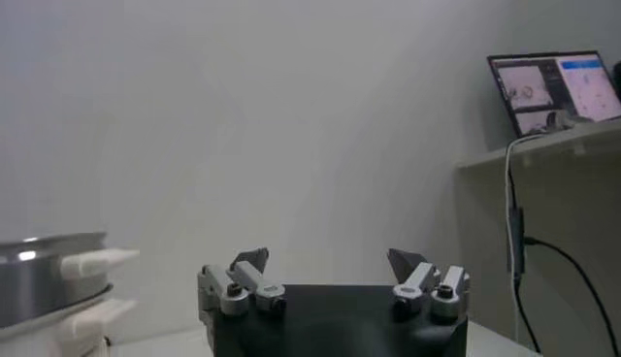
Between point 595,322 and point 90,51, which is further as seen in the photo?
point 595,322

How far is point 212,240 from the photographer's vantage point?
697 millimetres

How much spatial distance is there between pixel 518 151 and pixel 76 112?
3.047 ft

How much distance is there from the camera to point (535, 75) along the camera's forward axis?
2.875 ft

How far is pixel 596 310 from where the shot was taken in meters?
0.879

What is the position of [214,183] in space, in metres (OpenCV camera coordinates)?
(-0.220, 0.003, 0.713)

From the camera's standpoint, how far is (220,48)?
0.753 metres

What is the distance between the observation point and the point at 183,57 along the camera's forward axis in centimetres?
73.3

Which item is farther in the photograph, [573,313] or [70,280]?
[573,313]

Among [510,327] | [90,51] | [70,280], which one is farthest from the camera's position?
[510,327]

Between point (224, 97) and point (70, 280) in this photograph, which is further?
point (224, 97)

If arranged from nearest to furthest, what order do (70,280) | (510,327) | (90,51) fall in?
(70,280), (90,51), (510,327)

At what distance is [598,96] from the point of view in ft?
3.008

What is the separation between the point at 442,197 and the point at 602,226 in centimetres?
47.9

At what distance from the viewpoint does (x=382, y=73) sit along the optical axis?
32.85 inches

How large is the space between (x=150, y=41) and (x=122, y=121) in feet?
0.643

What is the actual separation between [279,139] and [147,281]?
0.415m

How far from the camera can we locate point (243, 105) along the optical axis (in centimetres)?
74.7

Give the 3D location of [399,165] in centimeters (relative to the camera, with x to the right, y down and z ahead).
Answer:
(21.4, -4.3, 81.1)

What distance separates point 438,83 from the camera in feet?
2.841

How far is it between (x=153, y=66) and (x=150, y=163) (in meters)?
0.221

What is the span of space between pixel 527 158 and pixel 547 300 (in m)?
0.415

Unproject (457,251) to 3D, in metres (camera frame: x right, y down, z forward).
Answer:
(0.363, 0.176, 0.812)
